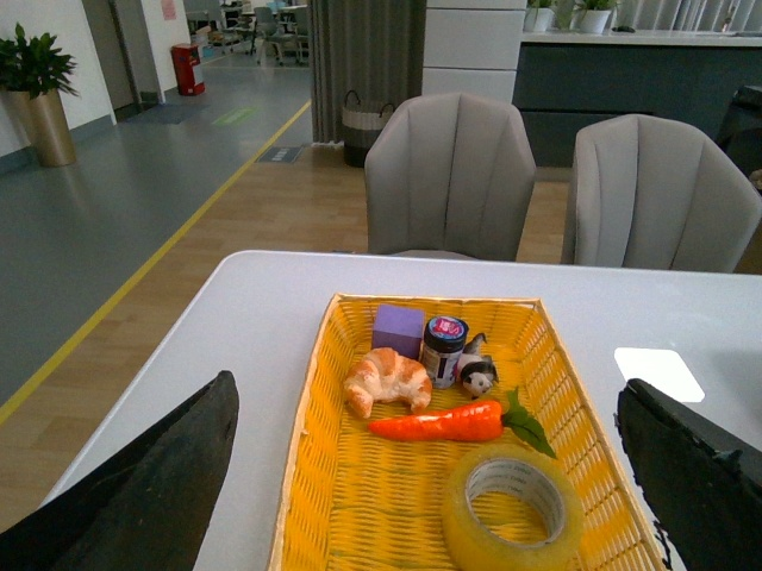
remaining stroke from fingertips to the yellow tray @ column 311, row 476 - 19.6 cm
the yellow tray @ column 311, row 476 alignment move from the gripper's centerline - 6.8 cm to the left, 27.3 cm down
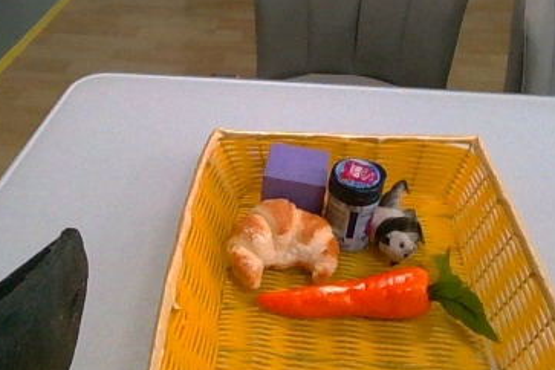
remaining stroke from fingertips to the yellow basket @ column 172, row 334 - 20.5 cm
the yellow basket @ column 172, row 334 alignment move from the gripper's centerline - 7.4 cm to the left, 25.3 cm down
